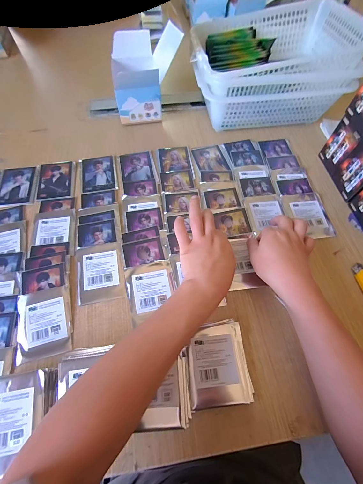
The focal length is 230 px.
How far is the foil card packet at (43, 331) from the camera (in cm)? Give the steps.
Edge pixels: (65, 286), (16, 366)
True span ≈ 14.9 cm
Span in pixels = √((65 - 16)² + (366 - 286)²) = 94 px
Distance = focal length · true span / span in pixels = 230 · 14.9 / 94 = 36.5 cm
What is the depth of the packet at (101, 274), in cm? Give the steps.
Edge pixels: (100, 245), (100, 301)
True span ≈ 9.9 cm
Span in pixels = 301 - 245 = 56 px
Distance = focal length · true span / span in pixels = 230 · 9.9 / 56 = 40.7 cm
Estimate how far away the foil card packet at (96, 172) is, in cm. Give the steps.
Edge pixels: (98, 157), (98, 191)
True span ≈ 7.4 cm
Span in pixels = 191 - 157 = 34 px
Distance = focal length · true span / span in pixels = 230 · 7.4 / 34 = 50.1 cm
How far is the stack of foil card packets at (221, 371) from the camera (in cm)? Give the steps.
Edge pixels: (221, 322), (221, 406)
True span ≈ 12.4 cm
Span in pixels = 406 - 322 = 84 px
Distance = focal length · true span / span in pixels = 230 · 12.4 / 84 = 34.0 cm
